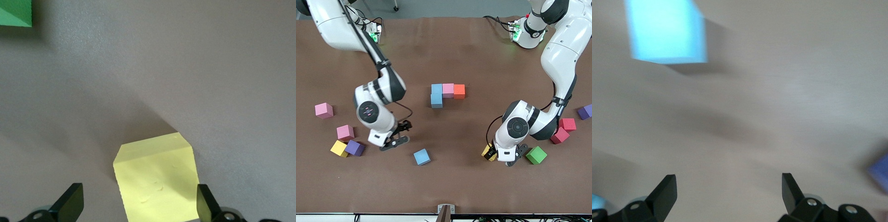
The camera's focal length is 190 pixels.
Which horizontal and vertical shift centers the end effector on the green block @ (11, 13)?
left: 107 mm, up: 153 mm
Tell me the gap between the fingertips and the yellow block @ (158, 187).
roughly 24 mm
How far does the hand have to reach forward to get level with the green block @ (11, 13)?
roughly 10 mm
